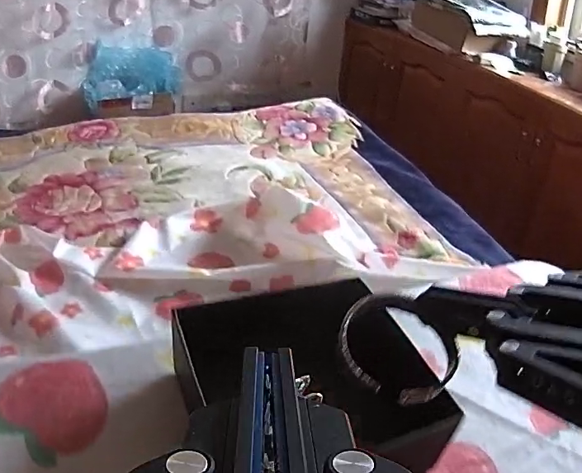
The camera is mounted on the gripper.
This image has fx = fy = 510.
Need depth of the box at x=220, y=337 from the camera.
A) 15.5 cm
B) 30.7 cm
B) 30.7 cm
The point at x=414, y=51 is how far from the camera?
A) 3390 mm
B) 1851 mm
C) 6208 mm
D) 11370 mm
B) 1851 mm
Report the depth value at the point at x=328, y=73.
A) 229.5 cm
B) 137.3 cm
A) 229.5 cm
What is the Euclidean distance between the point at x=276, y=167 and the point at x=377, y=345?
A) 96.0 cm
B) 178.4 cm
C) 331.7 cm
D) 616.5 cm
A) 96.0 cm
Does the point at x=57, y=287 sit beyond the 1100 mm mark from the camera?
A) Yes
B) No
B) No
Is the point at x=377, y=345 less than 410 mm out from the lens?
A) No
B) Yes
B) Yes
